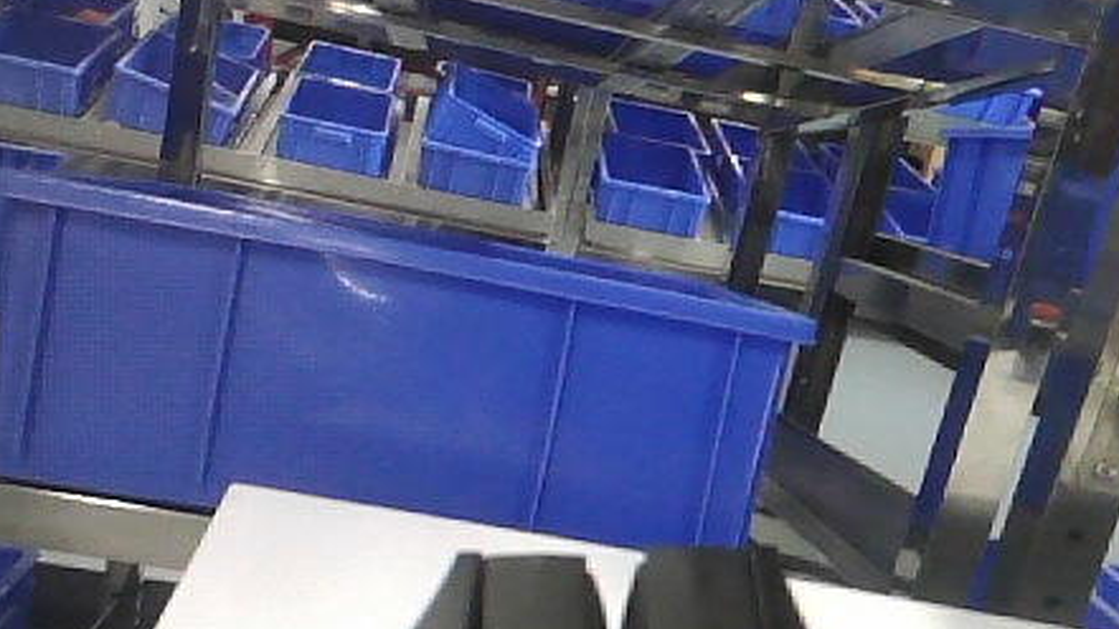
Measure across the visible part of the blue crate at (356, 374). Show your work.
Real span ≈ 43.7 cm
Edge pixels: (0, 318), (765, 439)
Span in the image = sqrt((765 - 0)^2 + (439 - 318)^2) = 775 px
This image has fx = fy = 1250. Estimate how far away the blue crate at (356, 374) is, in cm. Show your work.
Distance = focal length * real span / span in the image = 1250 * 43.7 / 775 = 70.5 cm
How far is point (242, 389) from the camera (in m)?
0.71
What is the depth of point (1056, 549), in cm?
82.4
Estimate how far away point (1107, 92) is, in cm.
70.5
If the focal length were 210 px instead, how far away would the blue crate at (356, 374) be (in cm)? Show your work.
Distance = focal length * real span / span in the image = 210 * 43.7 / 775 = 11.8 cm
